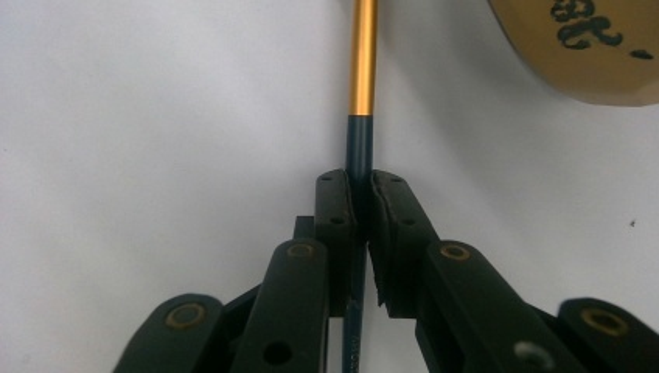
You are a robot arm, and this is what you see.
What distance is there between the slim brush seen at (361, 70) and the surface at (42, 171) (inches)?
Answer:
4.2 inches
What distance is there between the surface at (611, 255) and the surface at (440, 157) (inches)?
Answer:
2.9 inches
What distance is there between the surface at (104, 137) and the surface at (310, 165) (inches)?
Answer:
2.6 inches
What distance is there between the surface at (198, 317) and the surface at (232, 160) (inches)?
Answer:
2.5 inches
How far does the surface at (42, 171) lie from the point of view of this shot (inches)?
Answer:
4.3 inches
